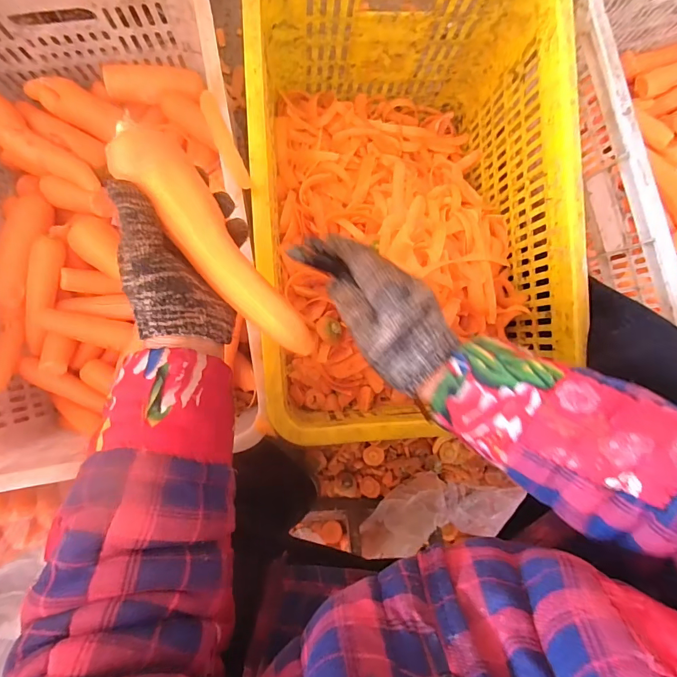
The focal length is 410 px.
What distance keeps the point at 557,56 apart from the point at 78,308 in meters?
0.663

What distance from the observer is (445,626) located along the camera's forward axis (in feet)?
0.686

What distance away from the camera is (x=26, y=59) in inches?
20.20

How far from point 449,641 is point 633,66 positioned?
844mm

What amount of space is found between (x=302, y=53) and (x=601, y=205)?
46.5 cm

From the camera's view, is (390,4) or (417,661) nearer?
(417,661)

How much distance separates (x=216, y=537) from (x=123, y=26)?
58.4cm

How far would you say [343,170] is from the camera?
0.602 metres

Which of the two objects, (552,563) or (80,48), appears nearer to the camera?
(552,563)

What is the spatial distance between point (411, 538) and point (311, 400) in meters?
0.310

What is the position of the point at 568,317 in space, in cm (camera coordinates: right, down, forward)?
(26.1, -2.4, 47.3)

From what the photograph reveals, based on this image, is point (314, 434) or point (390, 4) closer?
point (314, 434)

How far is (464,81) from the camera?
0.659 metres

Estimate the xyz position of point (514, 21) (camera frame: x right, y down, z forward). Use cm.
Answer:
(22.8, -41.1, 53.9)

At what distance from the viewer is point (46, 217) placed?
533 mm

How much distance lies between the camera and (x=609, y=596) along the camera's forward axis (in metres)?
0.193

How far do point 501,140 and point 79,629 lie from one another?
696mm

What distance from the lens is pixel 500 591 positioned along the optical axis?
218mm

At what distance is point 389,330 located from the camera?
288mm

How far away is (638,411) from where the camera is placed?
249 mm

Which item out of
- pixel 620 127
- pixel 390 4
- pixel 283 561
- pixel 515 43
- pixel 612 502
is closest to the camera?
pixel 612 502

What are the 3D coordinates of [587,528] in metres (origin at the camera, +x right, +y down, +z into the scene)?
(0.158, 0.121, 0.263)

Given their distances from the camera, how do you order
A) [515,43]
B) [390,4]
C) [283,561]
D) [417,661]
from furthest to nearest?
1. [390,4]
2. [515,43]
3. [283,561]
4. [417,661]
